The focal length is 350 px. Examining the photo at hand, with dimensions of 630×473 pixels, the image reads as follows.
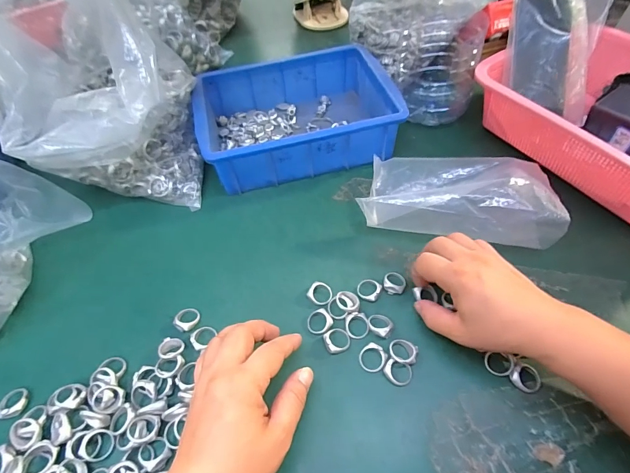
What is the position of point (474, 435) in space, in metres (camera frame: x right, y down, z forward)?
(0.125, 0.157, 0.275)

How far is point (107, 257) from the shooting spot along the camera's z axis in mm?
389

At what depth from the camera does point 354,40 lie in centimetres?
52.4

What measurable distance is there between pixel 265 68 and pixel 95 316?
1.215 feet

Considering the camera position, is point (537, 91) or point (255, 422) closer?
point (255, 422)

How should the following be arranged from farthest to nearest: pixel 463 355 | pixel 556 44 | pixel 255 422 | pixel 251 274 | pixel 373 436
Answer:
1. pixel 556 44
2. pixel 251 274
3. pixel 463 355
4. pixel 373 436
5. pixel 255 422

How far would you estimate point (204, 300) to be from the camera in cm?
35.7

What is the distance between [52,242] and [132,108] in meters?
0.181

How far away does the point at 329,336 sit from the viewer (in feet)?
1.055

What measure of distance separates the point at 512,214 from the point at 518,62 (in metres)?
0.227

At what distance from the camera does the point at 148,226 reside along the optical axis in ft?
1.370

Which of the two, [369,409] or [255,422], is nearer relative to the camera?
[255,422]

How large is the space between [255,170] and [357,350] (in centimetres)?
23.0

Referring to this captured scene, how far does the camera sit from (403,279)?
355mm

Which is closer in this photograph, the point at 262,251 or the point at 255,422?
the point at 255,422

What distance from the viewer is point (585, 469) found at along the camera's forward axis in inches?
10.18

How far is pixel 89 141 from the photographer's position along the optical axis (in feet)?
1.104

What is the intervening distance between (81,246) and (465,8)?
60.3cm

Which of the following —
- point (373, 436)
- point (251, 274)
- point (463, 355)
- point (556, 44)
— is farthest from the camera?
point (556, 44)

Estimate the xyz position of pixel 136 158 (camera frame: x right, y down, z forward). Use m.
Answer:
(-0.207, -0.091, 0.405)

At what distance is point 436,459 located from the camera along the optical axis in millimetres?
267

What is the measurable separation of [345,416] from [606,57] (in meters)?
0.548

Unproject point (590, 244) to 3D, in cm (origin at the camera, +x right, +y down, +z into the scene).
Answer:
(28.6, 0.8, 36.1)
